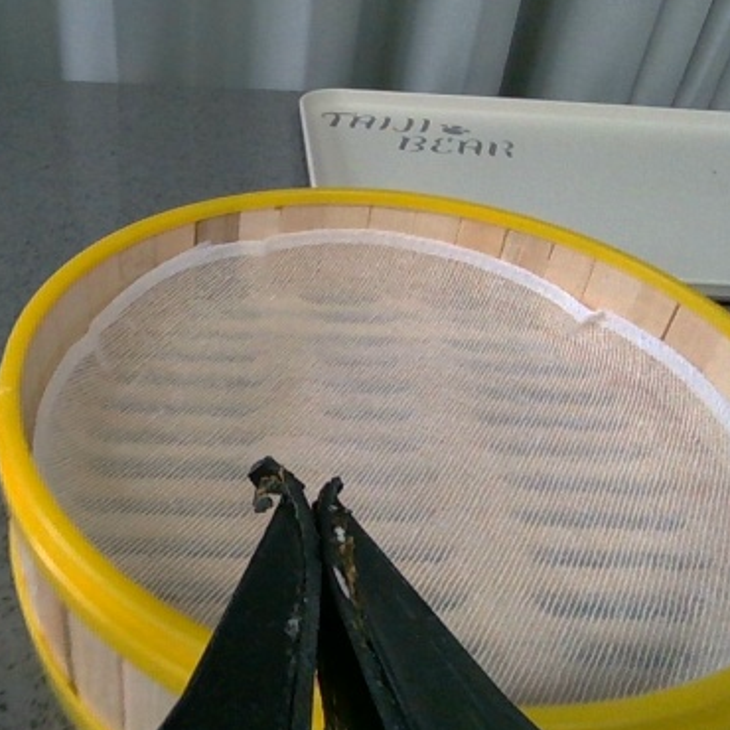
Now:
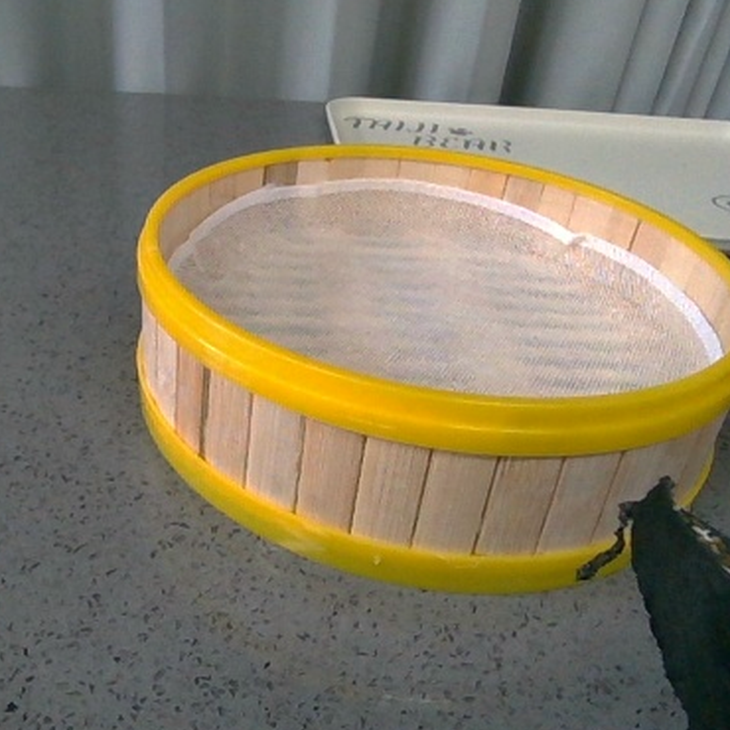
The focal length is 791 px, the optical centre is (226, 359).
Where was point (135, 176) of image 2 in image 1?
[66, 198]
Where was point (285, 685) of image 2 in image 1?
out of view
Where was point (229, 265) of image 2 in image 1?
[145, 359]
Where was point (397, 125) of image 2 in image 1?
[382, 122]
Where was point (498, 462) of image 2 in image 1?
out of view
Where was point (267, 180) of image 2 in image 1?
[199, 238]
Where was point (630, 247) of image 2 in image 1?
[664, 336]
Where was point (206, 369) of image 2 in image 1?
[60, 601]
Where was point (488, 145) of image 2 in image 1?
[486, 147]
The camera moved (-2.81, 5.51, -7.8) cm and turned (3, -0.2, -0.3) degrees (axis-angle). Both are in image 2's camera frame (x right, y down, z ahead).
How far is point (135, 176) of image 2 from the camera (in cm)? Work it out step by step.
In image 1: (66, 198)
Lens distortion: small
Without the rotation = (66, 198) rotated by (-3, 0.2, 0.3) degrees = (71, 240)
Parallax in x = 71 − 135 = -64 px
Pixels from centre = 71 − 226 = -155 px
Depth = (focal length × move right − pixels from centre × move ahead) / parallax = (791 × (-2.81) − (-155) × (-7.8)) / (-64) = (-2222.71 − 1209) / (-64) = -3431.71 / (-64) = 53.6 cm
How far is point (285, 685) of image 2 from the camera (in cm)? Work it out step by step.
In image 1: out of view, so can't triangulate
Depth by eye ≈ 20.4 cm
